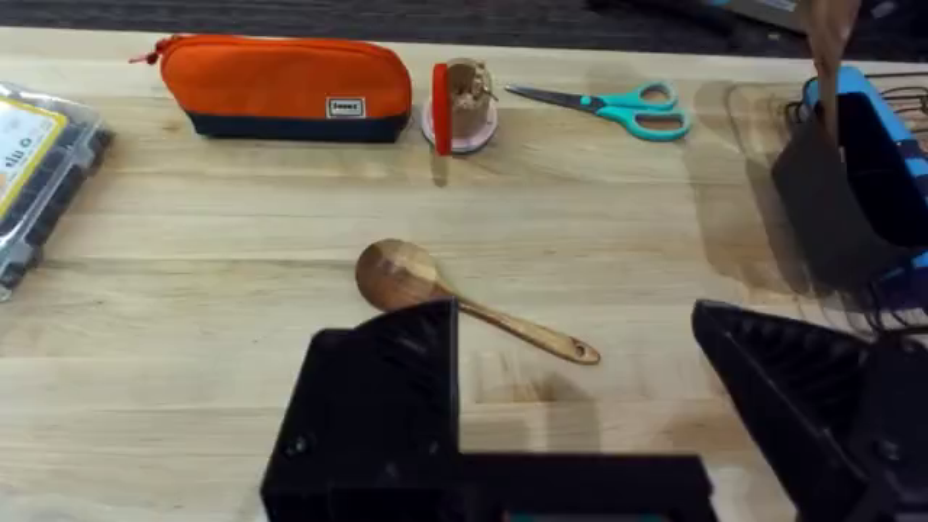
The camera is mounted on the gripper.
In camera coordinates, the spoon located at (471, 308) has a depth of 0.498 m.
A ruler laid along the orange pencil pouch located at (283, 87) would read about 0.232 m.
The range from the camera to the orange pencil pouch located at (283, 87) is 0.500 m.
